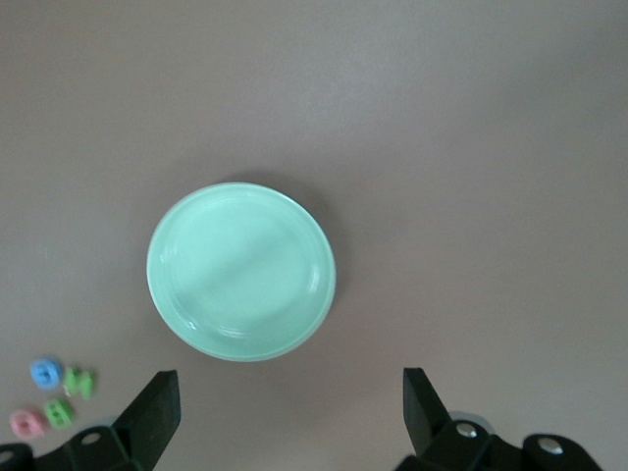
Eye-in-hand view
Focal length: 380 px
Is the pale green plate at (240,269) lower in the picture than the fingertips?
no
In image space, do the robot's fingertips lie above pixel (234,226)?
no
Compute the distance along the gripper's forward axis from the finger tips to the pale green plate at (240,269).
10.3 inches
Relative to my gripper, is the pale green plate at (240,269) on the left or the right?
left
